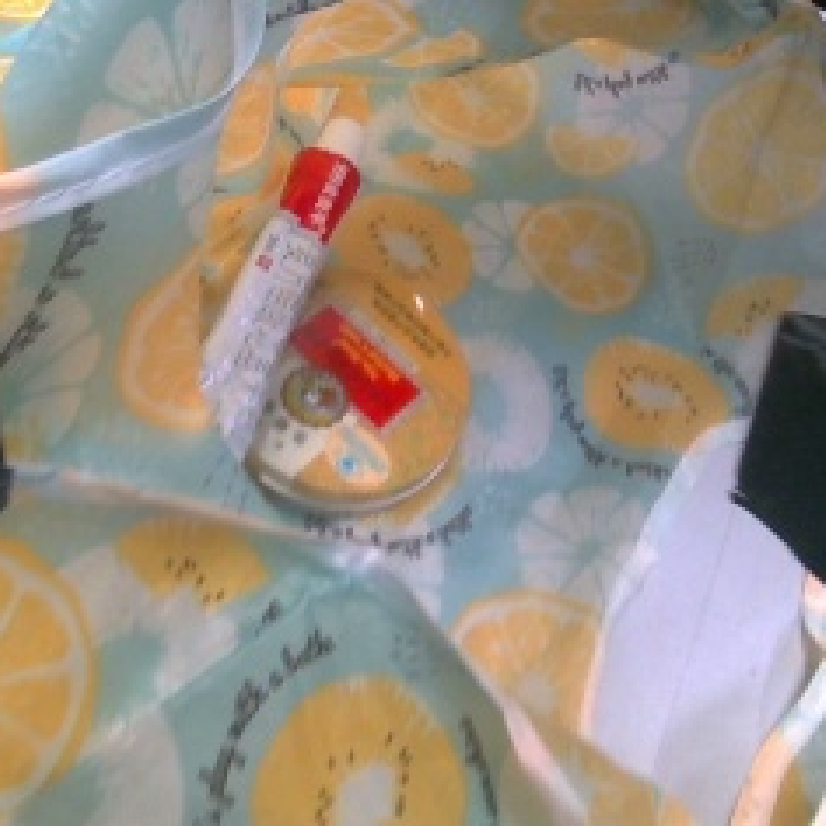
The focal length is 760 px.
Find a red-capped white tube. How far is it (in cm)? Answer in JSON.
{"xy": [274, 285], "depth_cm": 19.5}
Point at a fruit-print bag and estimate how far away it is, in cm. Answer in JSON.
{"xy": [554, 250], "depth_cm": 26.8}
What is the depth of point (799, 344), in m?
0.079
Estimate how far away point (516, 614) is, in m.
0.207
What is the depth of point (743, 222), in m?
0.249
